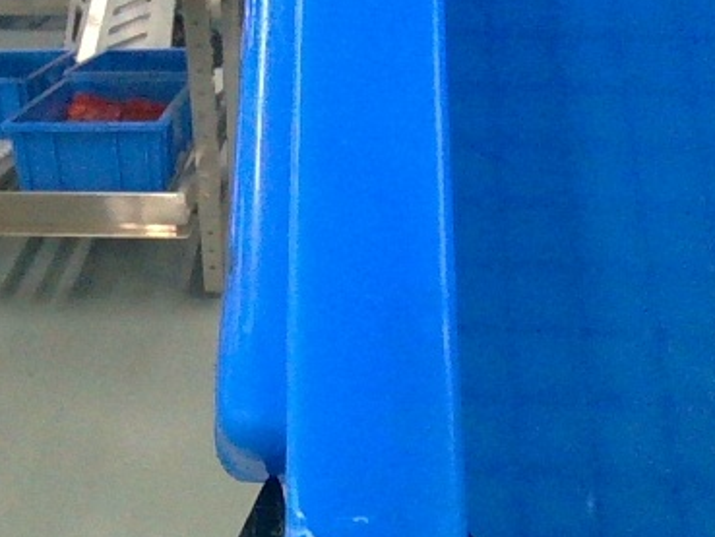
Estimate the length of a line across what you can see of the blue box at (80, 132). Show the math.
Real span ~ 40.2 cm
Opposite edges: (6, 132), (190, 132)
Apparent span = 190 - 6 = 184 px
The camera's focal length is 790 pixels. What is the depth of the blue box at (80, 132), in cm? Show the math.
Depth = focal length * real span / apparent span = 790 * 40.2 / 184 = 172.6 cm
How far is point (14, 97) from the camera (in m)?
2.13
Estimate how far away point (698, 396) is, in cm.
22.4
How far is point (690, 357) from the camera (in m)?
0.23
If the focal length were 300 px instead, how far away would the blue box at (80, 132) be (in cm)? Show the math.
Depth = focal length * real span / apparent span = 300 * 40.2 / 184 = 65.5 cm
